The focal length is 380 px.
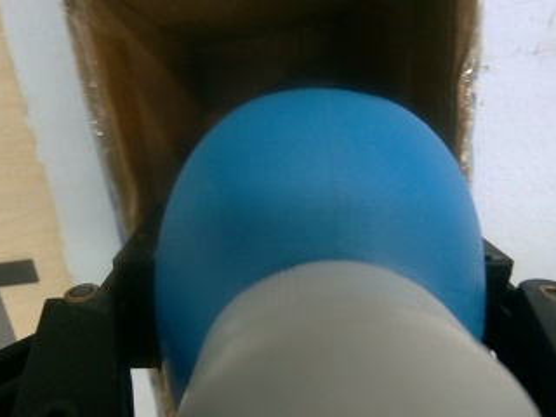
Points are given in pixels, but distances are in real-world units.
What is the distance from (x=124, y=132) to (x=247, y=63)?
15.9cm

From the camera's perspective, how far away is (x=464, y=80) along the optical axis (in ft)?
0.326

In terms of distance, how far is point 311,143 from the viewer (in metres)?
0.081

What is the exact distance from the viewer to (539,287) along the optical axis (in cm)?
8.8

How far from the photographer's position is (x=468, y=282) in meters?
0.086

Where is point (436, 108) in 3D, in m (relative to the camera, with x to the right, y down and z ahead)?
(0.046, -0.029, 0.111)

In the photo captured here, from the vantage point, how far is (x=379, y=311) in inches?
2.35

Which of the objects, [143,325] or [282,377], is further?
[143,325]

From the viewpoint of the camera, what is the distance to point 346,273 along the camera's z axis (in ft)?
0.228

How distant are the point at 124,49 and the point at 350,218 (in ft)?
0.295

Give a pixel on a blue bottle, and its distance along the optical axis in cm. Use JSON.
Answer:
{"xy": [318, 209], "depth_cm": 7.6}

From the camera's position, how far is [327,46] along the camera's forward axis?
24.4cm

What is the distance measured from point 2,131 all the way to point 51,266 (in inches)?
4.44

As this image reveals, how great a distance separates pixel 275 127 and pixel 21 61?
0.848 ft

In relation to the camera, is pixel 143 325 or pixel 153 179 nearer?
pixel 143 325

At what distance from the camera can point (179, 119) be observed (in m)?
0.177

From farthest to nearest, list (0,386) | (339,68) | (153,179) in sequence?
(339,68) → (153,179) → (0,386)

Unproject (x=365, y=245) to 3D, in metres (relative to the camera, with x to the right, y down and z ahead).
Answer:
(0.017, 0.007, 0.076)
